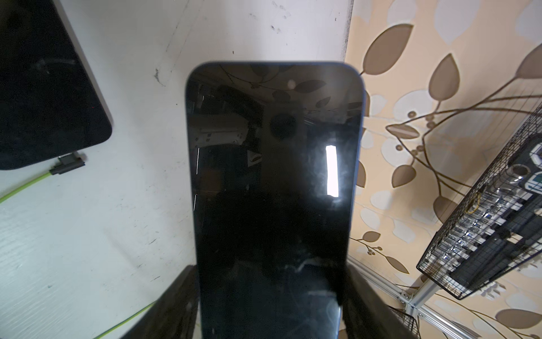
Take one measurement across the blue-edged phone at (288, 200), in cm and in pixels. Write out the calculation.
True size ≈ 7.2 cm
Opposite edges: (191, 200), (353, 200)
Apparent size = 353 - 191 = 162 px
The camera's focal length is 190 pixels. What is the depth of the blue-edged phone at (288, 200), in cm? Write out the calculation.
Depth = focal length · true size / apparent size = 190 · 7.2 / 162 = 8.4 cm
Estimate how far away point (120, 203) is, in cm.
19.3
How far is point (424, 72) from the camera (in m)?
0.414
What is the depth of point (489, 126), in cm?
38.7
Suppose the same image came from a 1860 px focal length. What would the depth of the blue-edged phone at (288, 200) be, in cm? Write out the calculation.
Depth = focal length · true size / apparent size = 1860 · 7.2 / 162 = 82.7 cm
